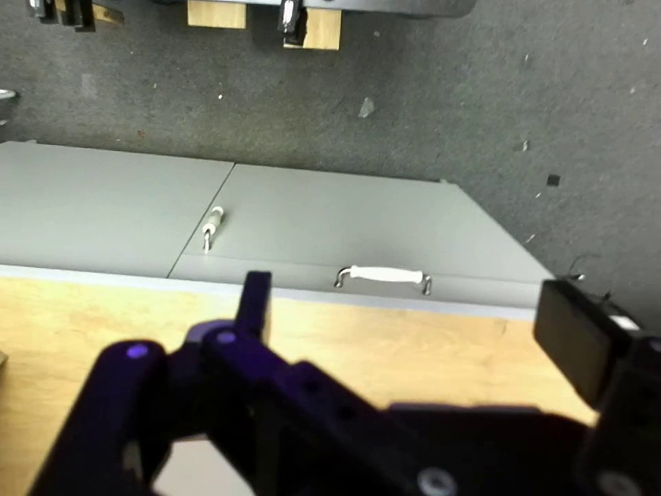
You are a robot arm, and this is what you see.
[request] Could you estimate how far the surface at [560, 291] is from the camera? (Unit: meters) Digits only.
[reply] 0.152
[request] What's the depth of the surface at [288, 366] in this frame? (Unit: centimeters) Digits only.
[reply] 9.8
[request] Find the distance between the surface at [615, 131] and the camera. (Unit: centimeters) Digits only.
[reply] 120.0
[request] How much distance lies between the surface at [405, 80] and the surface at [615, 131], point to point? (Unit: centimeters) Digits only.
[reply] 50.1
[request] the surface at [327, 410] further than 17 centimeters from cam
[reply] nope
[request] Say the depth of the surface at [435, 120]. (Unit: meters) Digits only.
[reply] 1.166
